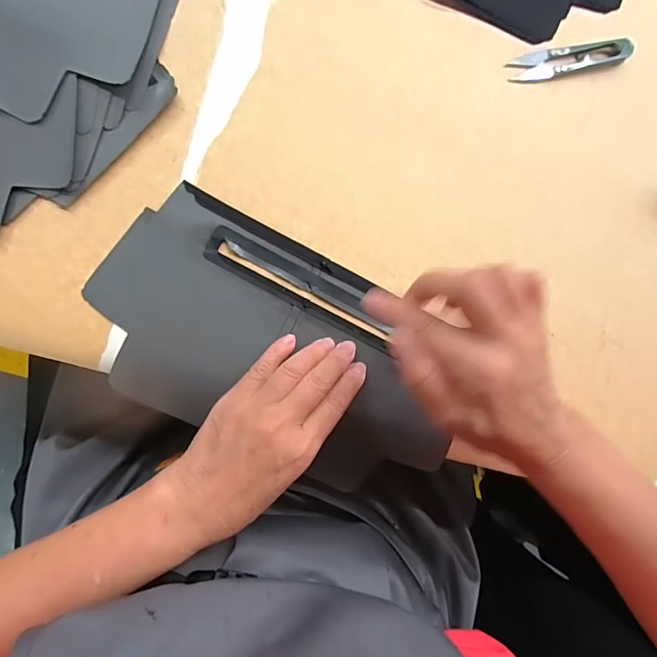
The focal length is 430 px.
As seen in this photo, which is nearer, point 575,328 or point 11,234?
point 11,234

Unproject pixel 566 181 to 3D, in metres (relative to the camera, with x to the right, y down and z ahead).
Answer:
(0.195, -0.120, 0.363)

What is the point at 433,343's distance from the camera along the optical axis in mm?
248

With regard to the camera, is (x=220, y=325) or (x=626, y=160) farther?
(x=626, y=160)

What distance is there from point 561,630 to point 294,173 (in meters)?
0.691

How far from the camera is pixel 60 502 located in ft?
1.229

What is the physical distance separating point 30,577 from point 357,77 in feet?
1.319

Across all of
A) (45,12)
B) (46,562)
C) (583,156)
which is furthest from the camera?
(583,156)

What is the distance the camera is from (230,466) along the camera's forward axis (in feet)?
0.869

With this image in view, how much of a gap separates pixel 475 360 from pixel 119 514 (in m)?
0.230

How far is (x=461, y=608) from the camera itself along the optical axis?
16.45 inches

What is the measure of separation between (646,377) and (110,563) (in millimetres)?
419

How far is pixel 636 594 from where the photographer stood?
26.8 centimetres

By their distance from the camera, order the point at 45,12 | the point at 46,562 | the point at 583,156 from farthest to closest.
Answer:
1. the point at 583,156
2. the point at 45,12
3. the point at 46,562

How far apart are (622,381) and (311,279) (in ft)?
0.882

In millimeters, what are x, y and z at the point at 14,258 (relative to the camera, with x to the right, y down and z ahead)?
(-229, -51, 302)

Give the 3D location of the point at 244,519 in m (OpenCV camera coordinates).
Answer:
(-0.055, 0.125, 0.271)

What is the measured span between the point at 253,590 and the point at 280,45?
0.380m

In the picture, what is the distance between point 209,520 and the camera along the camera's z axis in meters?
0.260

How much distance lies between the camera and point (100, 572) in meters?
0.235

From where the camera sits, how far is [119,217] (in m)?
0.311

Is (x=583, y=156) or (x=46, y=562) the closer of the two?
(x=46, y=562)

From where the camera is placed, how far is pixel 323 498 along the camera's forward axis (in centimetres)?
35.8
